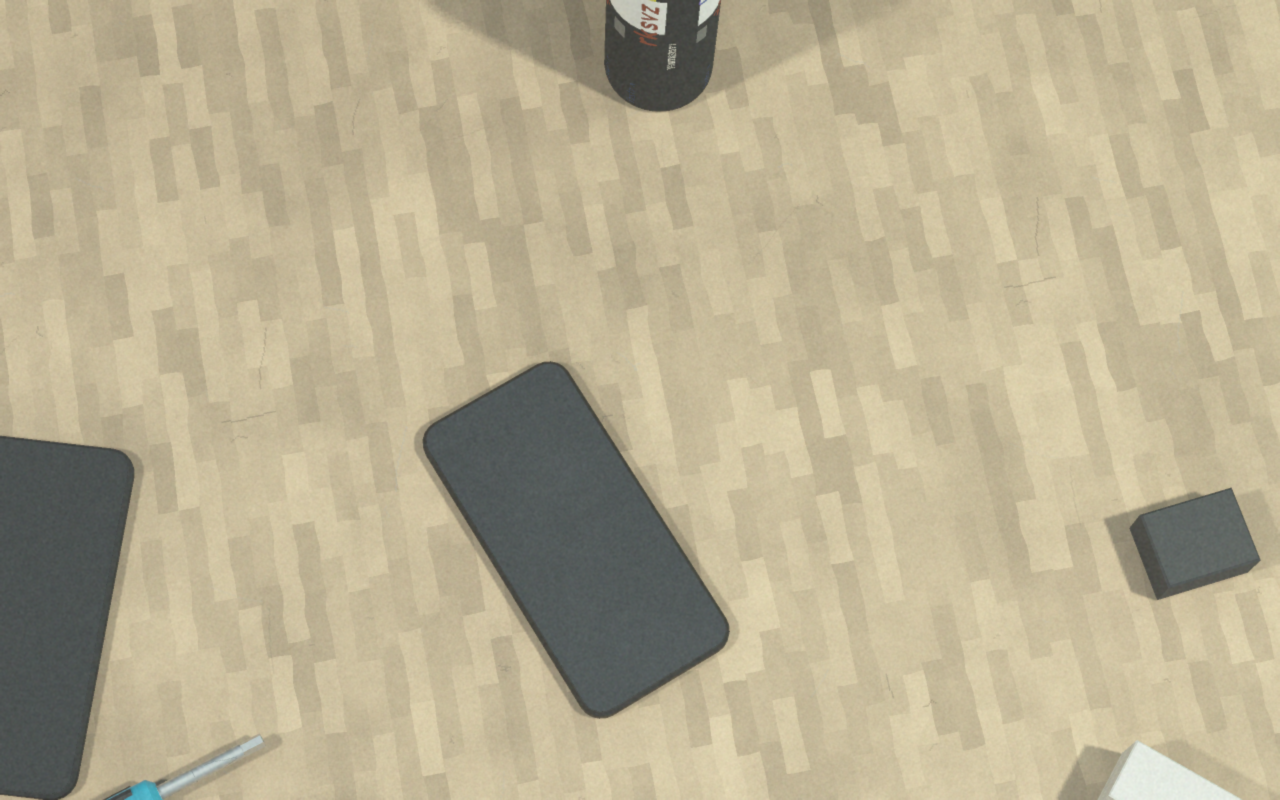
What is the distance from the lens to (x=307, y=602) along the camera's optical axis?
110.3 centimetres

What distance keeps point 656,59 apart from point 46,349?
31.4 cm

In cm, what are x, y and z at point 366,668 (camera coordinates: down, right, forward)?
(12.0, -12.3, 109.4)

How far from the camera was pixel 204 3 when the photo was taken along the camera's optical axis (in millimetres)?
1197

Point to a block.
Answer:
(1194,543)

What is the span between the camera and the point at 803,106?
3.899ft

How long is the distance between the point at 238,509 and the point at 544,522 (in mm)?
140

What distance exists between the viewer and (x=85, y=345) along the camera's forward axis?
1139 mm

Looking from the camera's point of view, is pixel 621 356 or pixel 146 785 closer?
pixel 146 785

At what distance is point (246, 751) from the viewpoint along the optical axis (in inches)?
42.10

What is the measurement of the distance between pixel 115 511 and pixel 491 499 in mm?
170

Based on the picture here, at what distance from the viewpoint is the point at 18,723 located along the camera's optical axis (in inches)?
42.26

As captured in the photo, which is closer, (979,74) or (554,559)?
(554,559)

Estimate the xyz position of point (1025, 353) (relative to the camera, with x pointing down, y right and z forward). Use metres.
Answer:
(-0.022, 0.182, 1.151)

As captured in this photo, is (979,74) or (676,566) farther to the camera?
(979,74)

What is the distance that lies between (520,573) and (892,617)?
17.0 centimetres

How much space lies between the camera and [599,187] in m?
1.17

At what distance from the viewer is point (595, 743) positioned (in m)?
1.09
